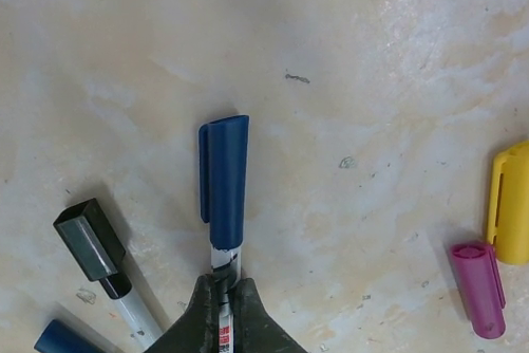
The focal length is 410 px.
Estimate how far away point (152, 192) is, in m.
0.135
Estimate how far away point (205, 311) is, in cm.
10.9
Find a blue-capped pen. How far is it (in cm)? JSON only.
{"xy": [224, 137], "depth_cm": 11.5}
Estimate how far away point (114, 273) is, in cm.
13.3
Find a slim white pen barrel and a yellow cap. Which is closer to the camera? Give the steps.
Slim white pen barrel: at (134, 312), depth ≈ 14.6 cm
Yellow cap: at (522, 167), depth ≈ 12.3 cm
Compare the depths: 12.3 < 14.6
Answer: yellow cap
